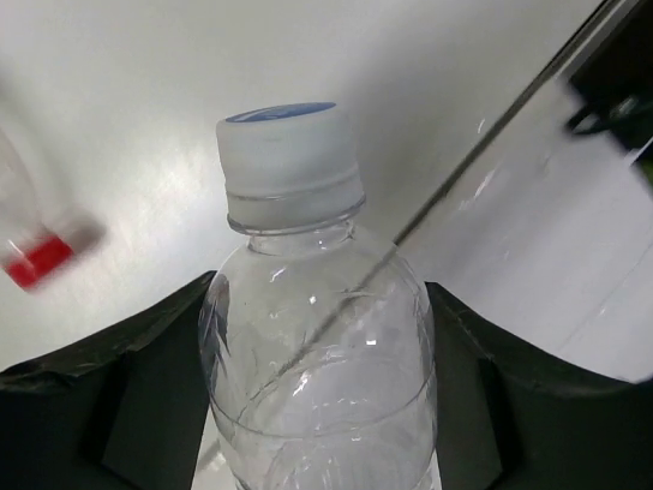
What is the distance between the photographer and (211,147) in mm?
310

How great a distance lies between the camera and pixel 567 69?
32.6 centimetres

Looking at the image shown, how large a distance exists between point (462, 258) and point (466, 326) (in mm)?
247

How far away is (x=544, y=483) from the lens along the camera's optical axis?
64 millimetres

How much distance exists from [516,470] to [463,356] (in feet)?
0.099

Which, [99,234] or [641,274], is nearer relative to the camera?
[99,234]

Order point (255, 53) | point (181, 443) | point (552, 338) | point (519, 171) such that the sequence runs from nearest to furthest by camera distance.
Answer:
point (181, 443) → point (255, 53) → point (519, 171) → point (552, 338)

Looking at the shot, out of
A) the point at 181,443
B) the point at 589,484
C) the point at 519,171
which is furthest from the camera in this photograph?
the point at 519,171

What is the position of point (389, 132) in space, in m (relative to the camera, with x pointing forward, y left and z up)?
(0.322, -0.044, 0.077)

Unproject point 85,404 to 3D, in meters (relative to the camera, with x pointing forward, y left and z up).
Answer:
(0.069, 0.035, -0.023)

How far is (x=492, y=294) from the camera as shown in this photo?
34.5 centimetres

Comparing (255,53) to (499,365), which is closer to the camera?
(499,365)

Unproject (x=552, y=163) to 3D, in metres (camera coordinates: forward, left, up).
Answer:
(0.336, -0.165, 0.059)

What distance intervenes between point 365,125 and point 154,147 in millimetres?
140

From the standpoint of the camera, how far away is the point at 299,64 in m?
0.309

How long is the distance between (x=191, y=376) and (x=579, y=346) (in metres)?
0.337

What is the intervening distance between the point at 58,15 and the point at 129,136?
3.25 inches

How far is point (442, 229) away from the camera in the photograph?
1.098 ft

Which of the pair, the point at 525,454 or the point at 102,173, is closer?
the point at 525,454

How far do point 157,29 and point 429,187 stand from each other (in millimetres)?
206

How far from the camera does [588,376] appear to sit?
0.075 meters

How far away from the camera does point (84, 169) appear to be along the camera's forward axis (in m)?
0.303

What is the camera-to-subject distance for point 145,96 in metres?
0.301
